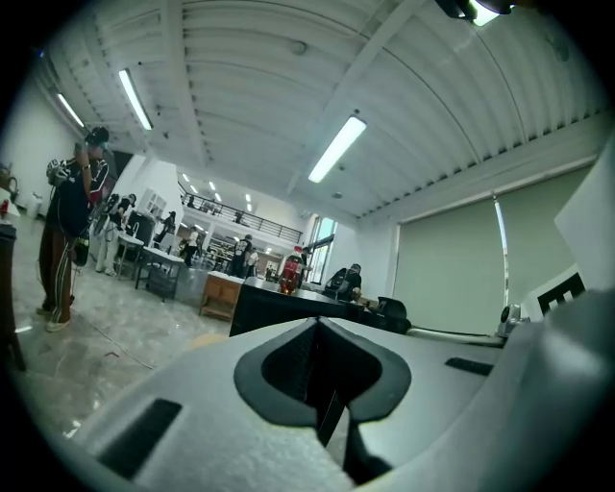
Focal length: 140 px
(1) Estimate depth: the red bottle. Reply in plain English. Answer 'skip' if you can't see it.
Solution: Estimated at 1.5 feet.
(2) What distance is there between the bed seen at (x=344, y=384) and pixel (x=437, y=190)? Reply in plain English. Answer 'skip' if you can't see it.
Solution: skip
